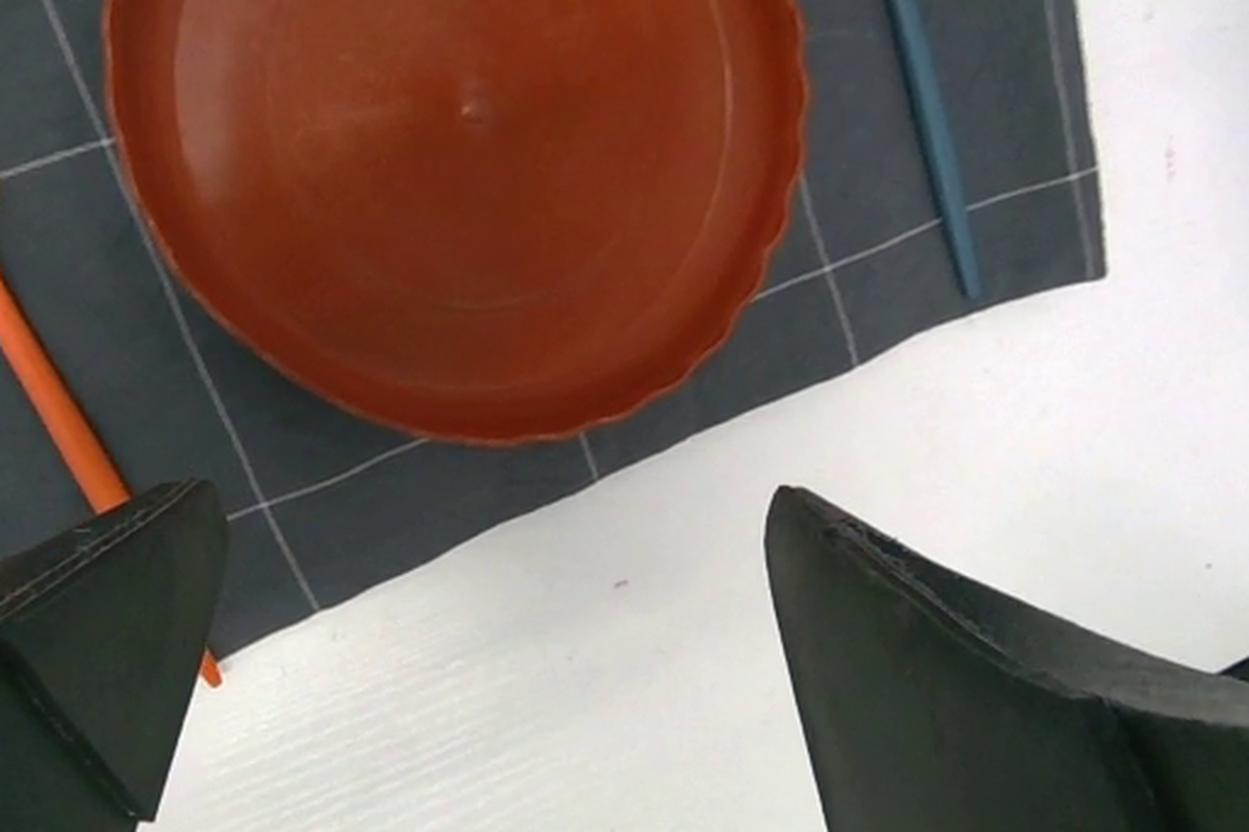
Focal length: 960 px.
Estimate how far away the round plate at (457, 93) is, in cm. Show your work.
Real size ≈ 17.2 cm
Edges: (115, 120), (801, 120)
Apparent size = 801 − 115 = 686 px
Depth = focal length × real size ÷ apparent size = 960 × 17.2 ÷ 686 = 24.1 cm
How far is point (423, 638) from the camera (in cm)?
27.8
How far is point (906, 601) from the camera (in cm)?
9.5
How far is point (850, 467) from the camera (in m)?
0.308
